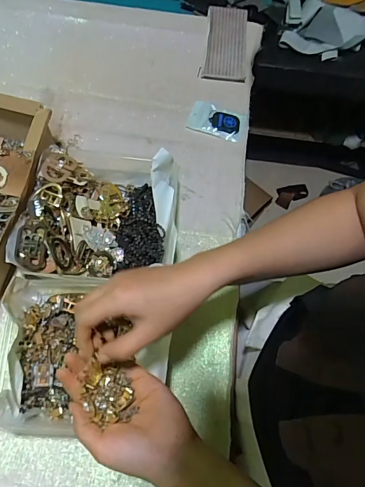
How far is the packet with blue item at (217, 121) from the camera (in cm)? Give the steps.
Edge pixels: (190, 112), (246, 129)
Physical size ≈ 10.5 cm
Apparent size = √((246 - 190)² + (129 - 112)²) = 59 px
Focal length ≈ 380 px
Depth = focal length · physical size / apparent size = 380 · 10.5 / 59 = 67.6 cm
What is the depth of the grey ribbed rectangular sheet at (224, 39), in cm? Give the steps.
Edge pixels: (229, 6), (222, 80)
Physical size ≈ 14.6 cm
Apparent size = √((229 - 222)² + (80 - 6)²) = 74 px
Depth = focal length · physical size / apparent size = 380 · 14.6 / 74 = 75.0 cm
